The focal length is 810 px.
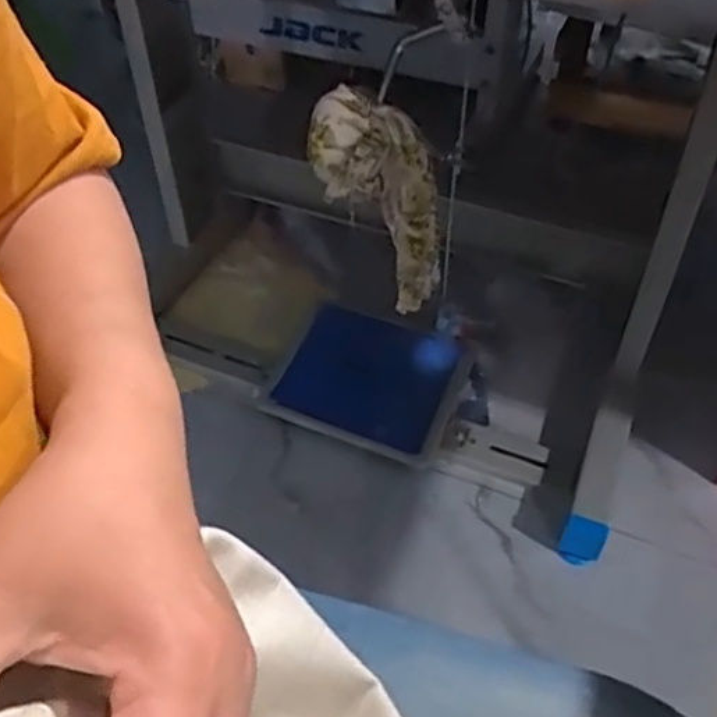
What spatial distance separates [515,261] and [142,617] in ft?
3.755

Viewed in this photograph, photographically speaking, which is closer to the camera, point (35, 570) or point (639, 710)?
point (35, 570)

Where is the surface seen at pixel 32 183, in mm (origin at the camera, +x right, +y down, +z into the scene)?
(-136, -73, 335)

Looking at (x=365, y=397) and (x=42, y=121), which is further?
(x=365, y=397)

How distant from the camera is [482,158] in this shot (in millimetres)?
1653

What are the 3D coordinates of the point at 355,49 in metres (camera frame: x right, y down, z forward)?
(-0.006, -0.649, 1.695)

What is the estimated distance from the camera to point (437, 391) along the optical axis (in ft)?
4.063

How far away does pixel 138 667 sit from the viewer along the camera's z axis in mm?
190

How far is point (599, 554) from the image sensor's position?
3.539ft

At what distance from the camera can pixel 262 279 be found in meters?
1.505

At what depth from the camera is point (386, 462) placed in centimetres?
115.6

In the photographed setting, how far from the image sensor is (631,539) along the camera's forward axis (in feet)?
3.650

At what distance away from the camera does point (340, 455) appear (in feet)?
3.891

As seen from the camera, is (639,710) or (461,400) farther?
(461,400)

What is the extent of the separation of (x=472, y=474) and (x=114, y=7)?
820mm

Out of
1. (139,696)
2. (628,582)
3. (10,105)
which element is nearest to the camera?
(139,696)

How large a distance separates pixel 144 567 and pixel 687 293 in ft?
4.884

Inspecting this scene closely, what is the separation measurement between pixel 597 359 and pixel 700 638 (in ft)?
1.472

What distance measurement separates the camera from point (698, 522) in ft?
3.652

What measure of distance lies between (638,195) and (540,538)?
2.539ft

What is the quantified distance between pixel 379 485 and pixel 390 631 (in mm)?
742

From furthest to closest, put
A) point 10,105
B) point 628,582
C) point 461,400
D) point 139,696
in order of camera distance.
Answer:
point 461,400, point 628,582, point 10,105, point 139,696

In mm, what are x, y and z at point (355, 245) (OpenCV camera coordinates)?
(-5, -198, 1420)
